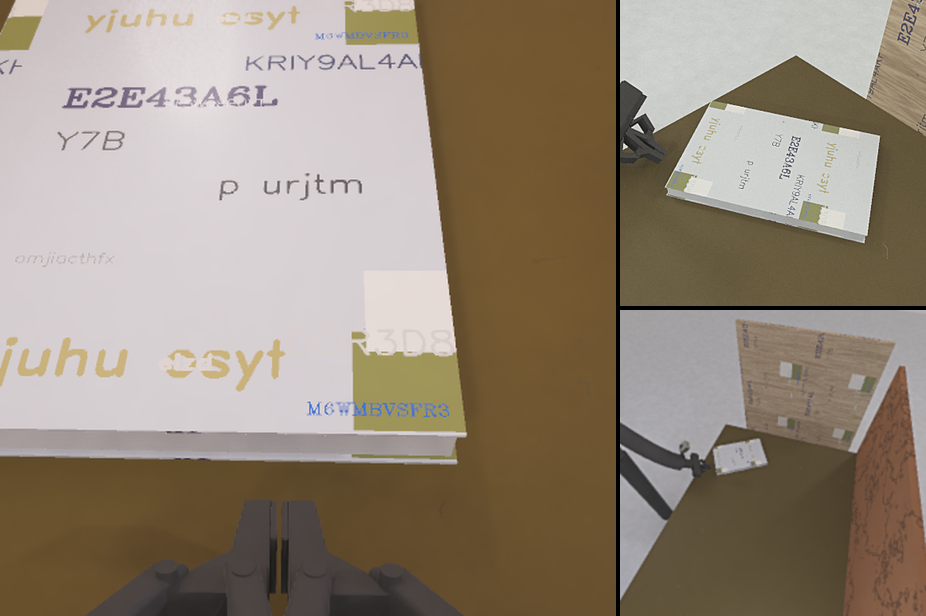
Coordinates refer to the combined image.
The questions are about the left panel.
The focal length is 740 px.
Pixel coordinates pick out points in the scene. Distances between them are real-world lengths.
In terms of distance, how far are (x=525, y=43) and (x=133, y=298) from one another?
20.6 cm

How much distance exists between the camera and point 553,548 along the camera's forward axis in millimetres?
187

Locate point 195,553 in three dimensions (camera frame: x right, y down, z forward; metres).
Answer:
(-0.029, 0.063, 0.187)

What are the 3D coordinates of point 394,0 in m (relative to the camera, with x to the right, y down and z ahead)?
(0.036, -0.127, 0.306)

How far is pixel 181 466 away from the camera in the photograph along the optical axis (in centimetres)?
20.1

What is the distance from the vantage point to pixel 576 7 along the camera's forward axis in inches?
12.98

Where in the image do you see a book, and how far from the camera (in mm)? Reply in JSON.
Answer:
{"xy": [180, 245], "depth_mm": 227}

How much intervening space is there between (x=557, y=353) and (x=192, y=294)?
110mm

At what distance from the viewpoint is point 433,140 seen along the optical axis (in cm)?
27.9

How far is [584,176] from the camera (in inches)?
10.49

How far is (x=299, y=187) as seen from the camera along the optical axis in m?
0.242

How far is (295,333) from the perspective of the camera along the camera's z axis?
0.207 m

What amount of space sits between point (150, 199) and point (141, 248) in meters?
0.021

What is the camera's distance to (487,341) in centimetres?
22.5

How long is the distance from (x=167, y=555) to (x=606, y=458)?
119 millimetres

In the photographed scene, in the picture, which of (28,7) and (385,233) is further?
(28,7)
